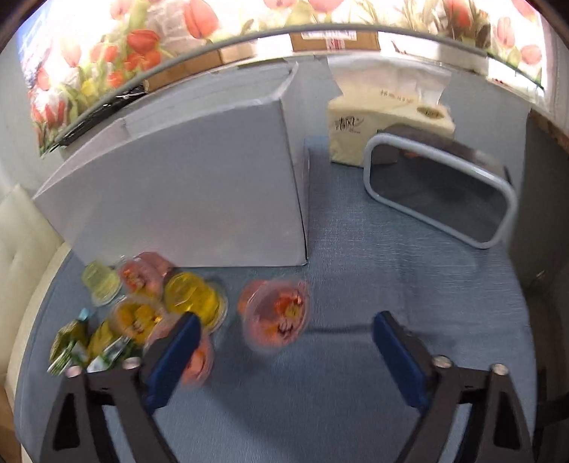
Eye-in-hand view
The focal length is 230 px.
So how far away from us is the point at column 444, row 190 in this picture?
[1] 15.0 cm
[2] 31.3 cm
1
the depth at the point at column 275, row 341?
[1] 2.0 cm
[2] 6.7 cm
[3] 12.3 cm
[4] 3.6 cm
3
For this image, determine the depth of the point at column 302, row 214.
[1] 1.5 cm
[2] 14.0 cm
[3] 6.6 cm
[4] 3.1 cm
2
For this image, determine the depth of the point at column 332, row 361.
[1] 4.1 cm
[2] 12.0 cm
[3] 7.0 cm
2
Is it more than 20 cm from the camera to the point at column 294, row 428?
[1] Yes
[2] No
2
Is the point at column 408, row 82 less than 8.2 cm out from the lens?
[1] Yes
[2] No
2
